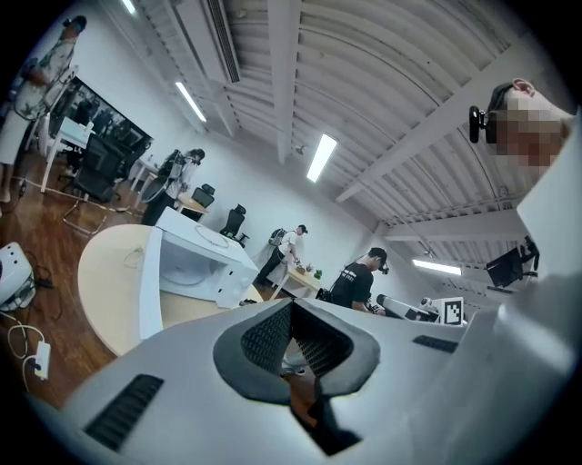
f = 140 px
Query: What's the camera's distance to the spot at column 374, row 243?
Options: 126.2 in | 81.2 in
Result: 126.2 in
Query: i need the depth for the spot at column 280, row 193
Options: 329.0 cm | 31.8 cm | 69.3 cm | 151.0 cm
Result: 329.0 cm
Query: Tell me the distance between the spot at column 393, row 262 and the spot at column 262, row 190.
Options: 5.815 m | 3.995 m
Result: 3.995 m
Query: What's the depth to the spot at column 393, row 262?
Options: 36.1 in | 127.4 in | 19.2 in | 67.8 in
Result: 127.4 in
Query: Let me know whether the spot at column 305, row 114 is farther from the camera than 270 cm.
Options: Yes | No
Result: No
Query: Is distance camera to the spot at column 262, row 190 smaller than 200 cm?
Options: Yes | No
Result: No
